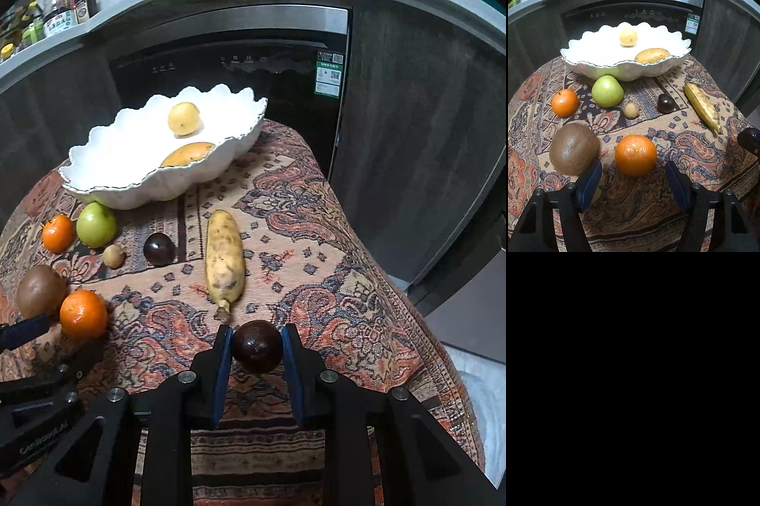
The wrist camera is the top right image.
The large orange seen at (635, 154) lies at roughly 113mm from the camera.
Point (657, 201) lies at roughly 114mm from the camera.
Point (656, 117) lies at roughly 174mm from the camera.
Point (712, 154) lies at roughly 140mm from the camera.
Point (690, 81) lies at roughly 217mm from the camera.
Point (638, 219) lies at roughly 102mm from the camera.
